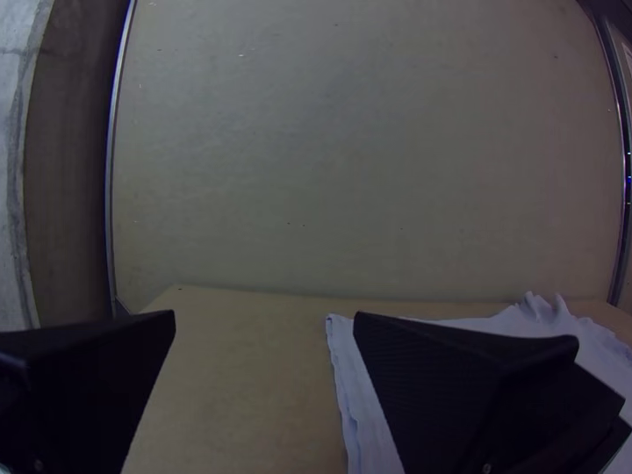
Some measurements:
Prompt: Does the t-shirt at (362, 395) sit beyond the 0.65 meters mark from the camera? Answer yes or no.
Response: No

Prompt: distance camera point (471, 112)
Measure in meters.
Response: The camera is 0.551 meters from point (471, 112).

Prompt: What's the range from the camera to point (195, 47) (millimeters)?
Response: About 495 millimeters from the camera.

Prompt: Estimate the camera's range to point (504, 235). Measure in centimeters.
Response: The camera is 59.6 centimeters from point (504, 235).

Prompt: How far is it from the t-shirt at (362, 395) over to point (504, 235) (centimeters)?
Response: Best guess: 52.4 centimeters.

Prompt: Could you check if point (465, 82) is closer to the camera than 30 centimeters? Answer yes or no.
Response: No

